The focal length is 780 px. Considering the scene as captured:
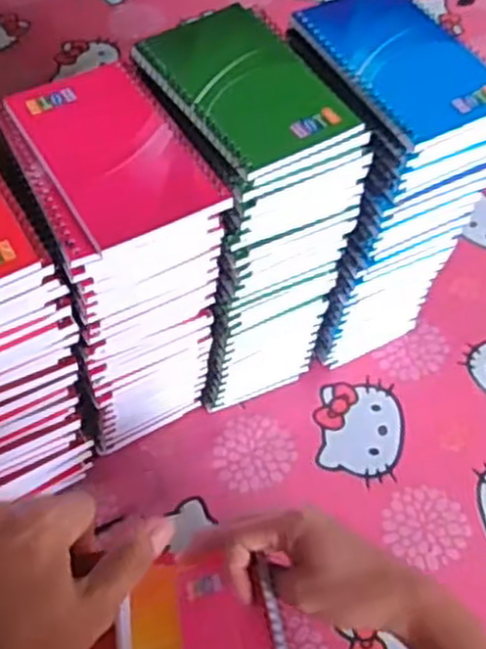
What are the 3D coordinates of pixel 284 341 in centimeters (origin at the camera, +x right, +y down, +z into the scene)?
(3.1, 1.3, 62.1)

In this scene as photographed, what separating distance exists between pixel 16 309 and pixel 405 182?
0.24 meters

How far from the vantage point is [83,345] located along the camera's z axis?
0.47 metres

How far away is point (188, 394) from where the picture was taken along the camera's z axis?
625mm

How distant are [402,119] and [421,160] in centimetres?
2.6

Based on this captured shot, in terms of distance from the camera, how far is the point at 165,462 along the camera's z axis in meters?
0.62

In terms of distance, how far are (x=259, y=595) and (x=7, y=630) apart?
0.19 m

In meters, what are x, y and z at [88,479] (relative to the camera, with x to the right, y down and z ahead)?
(-0.122, 0.121, 0.597)

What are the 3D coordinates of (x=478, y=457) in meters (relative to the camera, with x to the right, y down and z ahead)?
(0.187, 0.108, 0.648)

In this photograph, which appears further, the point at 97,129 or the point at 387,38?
the point at 387,38

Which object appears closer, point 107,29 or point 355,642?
point 355,642

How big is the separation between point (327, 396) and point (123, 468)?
0.18 metres

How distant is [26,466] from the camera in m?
0.53

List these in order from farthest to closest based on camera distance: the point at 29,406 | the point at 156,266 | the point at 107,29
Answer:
the point at 107,29 > the point at 29,406 > the point at 156,266

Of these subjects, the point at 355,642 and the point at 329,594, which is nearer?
the point at 329,594

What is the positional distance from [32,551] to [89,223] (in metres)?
0.17

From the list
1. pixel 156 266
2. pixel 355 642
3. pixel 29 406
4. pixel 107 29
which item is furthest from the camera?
pixel 107 29

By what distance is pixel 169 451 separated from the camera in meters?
0.62

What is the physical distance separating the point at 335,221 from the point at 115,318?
0.16 meters

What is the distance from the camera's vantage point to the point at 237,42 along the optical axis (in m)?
0.49

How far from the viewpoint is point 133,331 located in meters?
0.49

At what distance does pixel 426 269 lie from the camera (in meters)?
0.62

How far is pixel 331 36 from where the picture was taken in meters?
0.50
